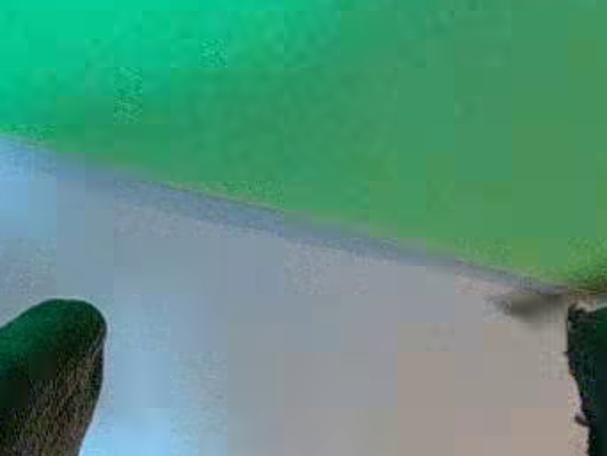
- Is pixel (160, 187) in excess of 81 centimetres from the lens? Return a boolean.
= false
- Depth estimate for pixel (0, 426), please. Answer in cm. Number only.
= 6.7
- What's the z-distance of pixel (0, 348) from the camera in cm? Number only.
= 8.1
